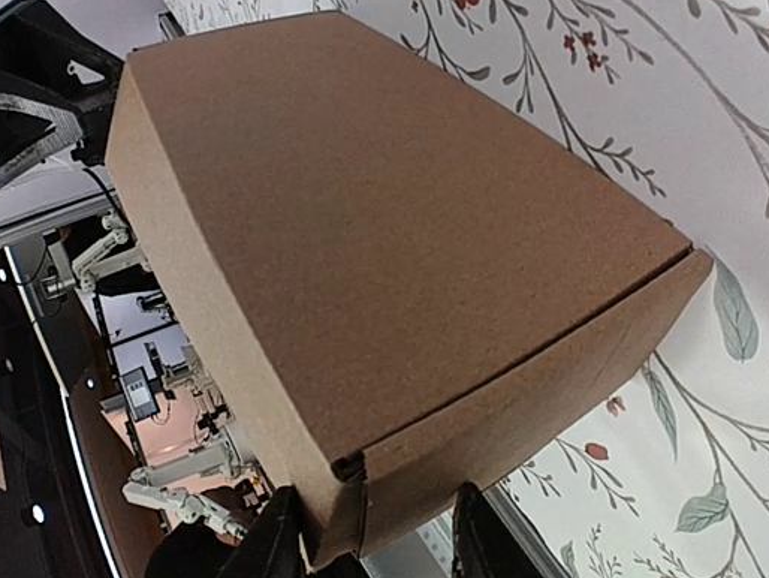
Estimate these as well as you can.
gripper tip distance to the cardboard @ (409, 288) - 1.8 in
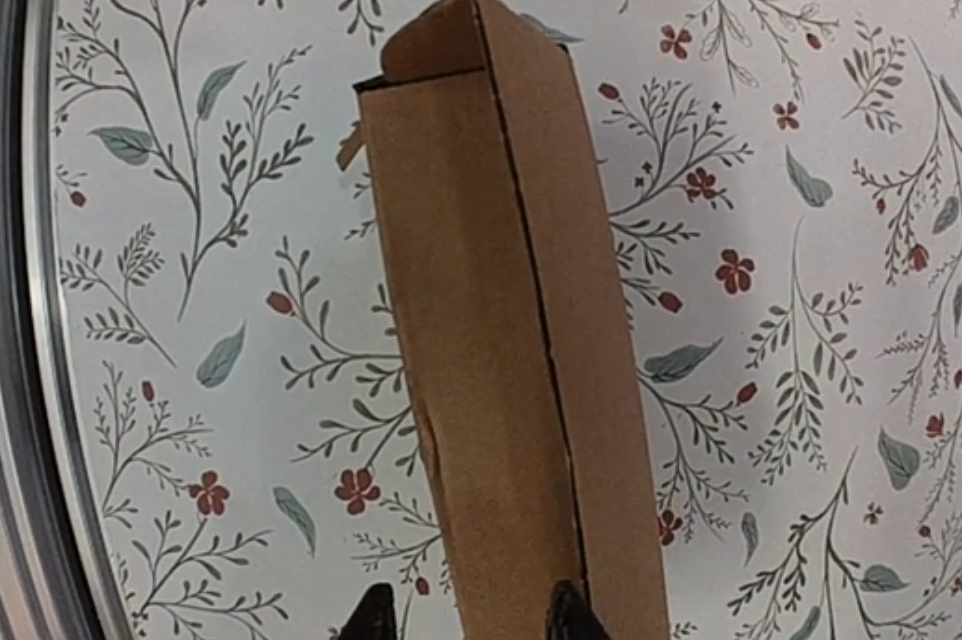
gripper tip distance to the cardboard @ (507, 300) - 2.5 in
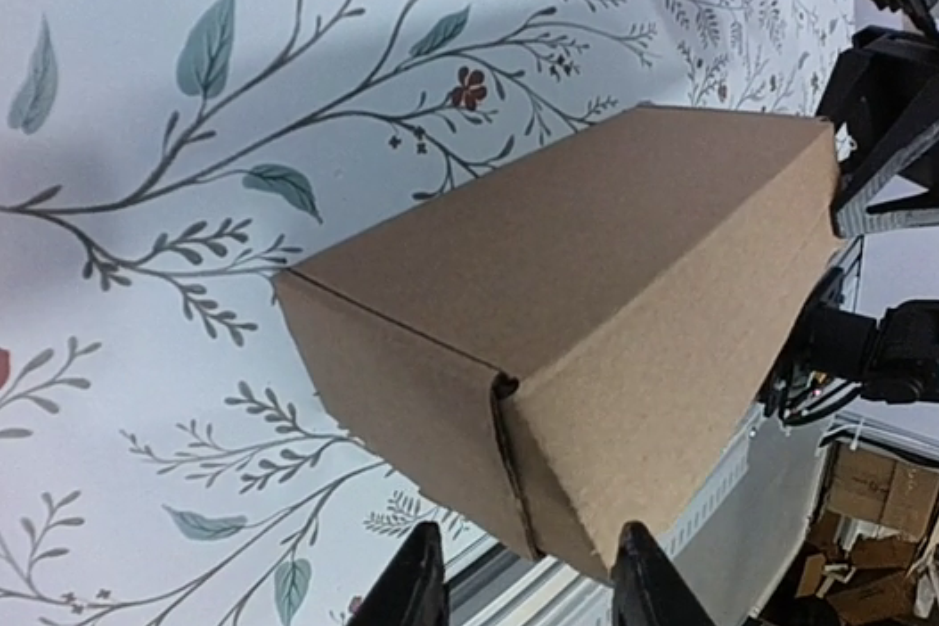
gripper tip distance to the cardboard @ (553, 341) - 1.5 in
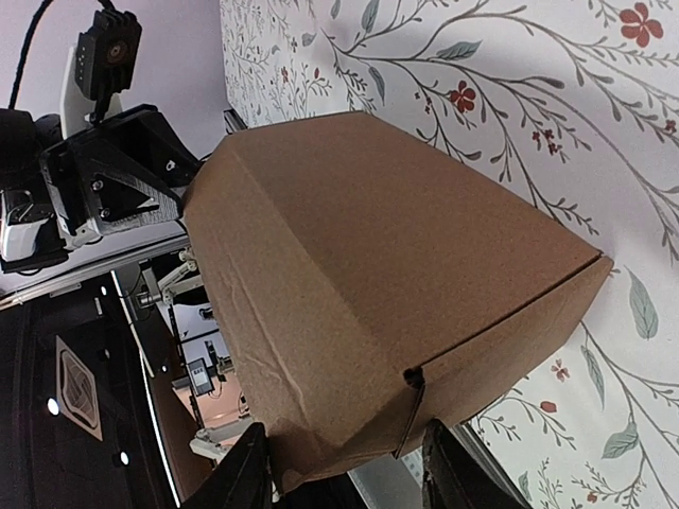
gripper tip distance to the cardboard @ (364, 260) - 2.0 in
